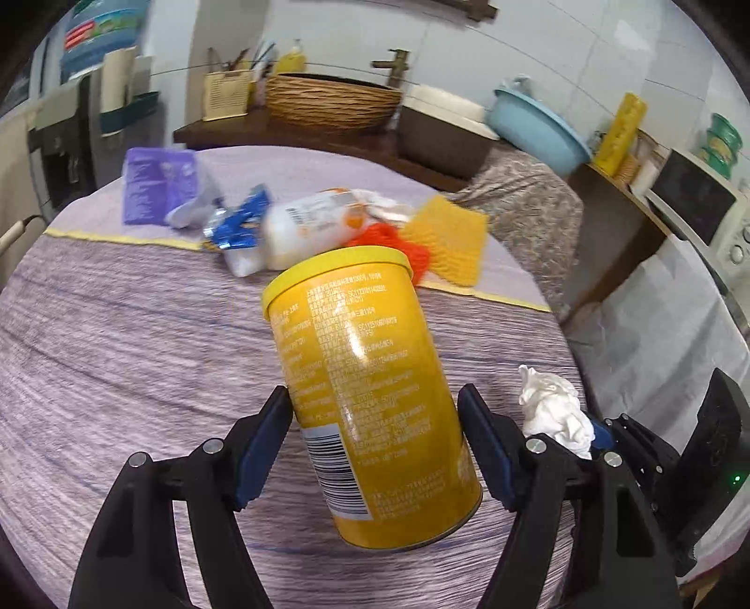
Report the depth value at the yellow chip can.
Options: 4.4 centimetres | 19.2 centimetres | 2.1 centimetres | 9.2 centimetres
9.2 centimetres
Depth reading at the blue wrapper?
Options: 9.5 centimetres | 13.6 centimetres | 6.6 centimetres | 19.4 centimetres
19.4 centimetres
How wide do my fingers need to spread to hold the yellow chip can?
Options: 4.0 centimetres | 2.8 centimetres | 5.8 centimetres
5.8 centimetres
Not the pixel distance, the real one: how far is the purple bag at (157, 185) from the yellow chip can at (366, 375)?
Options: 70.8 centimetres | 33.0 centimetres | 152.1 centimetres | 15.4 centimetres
33.0 centimetres
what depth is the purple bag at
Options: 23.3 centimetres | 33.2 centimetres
23.3 centimetres
